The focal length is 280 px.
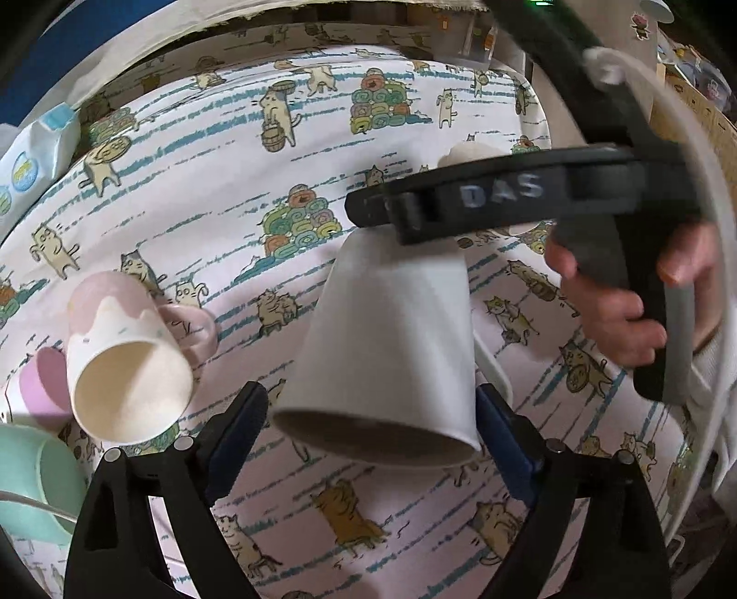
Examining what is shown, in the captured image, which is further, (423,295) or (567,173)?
(423,295)

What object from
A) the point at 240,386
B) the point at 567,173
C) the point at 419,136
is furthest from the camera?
the point at 419,136

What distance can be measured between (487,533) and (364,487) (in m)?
0.07

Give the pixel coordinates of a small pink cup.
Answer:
(39, 383)

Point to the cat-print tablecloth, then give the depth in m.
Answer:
(194, 175), 0.159 m

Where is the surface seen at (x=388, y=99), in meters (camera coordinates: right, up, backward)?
(0.020, 0.195, -0.213)

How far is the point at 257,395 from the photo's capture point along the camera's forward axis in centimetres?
10.0

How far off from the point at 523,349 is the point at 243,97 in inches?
10.34

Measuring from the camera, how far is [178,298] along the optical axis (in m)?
0.21

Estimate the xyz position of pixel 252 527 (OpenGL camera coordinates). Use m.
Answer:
(-0.061, -0.118, -0.108)

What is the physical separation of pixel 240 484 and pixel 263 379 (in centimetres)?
6.9

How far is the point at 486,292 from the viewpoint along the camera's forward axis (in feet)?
0.68

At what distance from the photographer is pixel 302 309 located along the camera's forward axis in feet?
0.67

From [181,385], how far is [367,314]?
0.13 m

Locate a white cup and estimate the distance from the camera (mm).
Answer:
[387,350], 91 mm

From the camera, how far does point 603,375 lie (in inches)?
5.86

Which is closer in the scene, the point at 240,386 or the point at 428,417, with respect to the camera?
the point at 428,417

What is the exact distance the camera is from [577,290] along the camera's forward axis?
113 mm

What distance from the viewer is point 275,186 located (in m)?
0.21

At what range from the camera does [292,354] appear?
0.18 m
